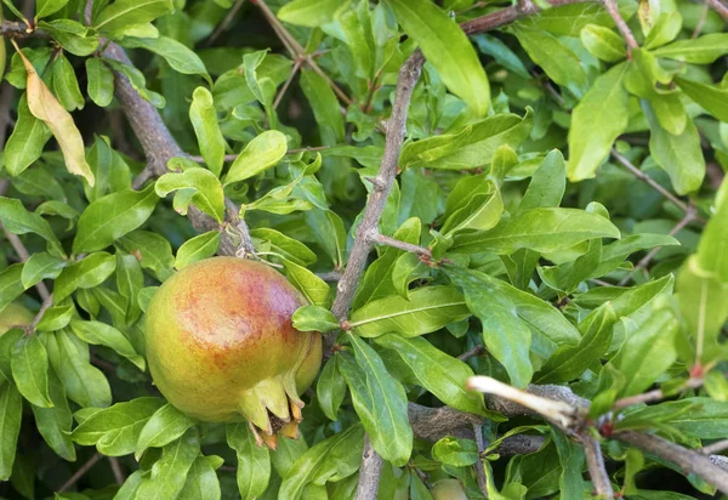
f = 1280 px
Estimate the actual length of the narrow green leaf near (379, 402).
5.9 cm.
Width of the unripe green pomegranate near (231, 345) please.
6.9 cm.
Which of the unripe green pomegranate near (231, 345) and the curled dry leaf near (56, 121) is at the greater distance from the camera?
The curled dry leaf.
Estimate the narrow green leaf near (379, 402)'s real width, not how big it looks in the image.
2.2 cm.
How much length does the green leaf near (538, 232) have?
6.6 cm.
